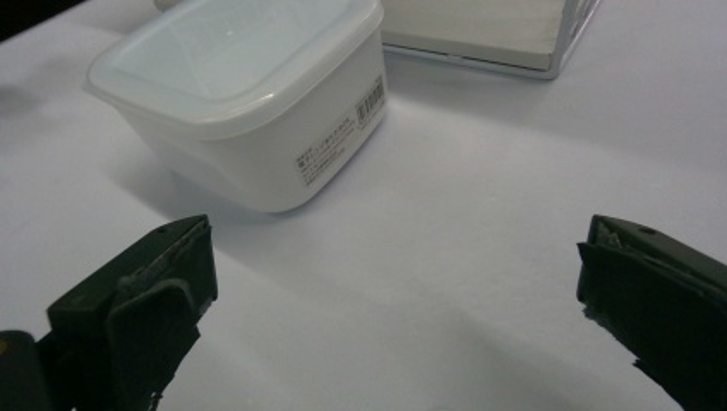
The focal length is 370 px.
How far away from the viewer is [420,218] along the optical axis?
16.7cm

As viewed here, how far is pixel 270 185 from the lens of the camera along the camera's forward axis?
16.3 centimetres

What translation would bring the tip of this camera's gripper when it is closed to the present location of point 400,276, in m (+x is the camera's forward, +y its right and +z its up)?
(0.039, 0.006, -0.022)

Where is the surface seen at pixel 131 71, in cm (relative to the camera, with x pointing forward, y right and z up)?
(18.7, -11.7, 6.8)

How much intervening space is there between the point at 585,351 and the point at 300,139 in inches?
5.12

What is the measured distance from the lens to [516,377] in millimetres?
121

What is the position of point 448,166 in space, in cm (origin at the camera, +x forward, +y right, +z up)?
(18.3, 4.2, 1.9)

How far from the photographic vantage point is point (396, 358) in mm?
131

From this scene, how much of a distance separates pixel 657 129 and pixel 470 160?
0.088 m

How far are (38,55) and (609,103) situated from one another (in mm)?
491

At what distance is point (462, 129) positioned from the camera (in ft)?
0.650

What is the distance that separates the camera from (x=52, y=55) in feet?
1.186

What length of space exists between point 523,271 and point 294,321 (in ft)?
0.300

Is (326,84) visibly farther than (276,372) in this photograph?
Yes

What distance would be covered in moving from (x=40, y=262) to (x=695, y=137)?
325mm

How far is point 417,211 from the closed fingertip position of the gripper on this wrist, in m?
0.060

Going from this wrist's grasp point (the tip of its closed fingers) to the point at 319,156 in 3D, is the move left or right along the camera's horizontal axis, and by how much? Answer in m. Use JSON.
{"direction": "left", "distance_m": 0.029}

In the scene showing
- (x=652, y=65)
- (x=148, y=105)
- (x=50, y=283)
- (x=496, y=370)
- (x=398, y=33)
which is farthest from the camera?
(x=398, y=33)

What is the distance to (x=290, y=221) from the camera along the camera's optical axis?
0.588 feet

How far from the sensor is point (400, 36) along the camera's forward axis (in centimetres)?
24.3

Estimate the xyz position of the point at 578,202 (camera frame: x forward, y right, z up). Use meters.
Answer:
(0.157, 0.092, 0.001)

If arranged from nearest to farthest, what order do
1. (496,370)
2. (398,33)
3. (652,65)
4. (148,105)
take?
(496,370) < (148,105) < (652,65) < (398,33)

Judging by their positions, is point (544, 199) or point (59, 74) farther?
point (59, 74)

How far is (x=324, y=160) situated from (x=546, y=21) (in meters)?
0.162

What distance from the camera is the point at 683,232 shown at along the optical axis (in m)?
0.142

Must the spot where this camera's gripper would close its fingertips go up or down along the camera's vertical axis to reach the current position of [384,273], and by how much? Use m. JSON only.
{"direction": "down", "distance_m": 0.021}

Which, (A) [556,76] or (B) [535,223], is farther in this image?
(A) [556,76]
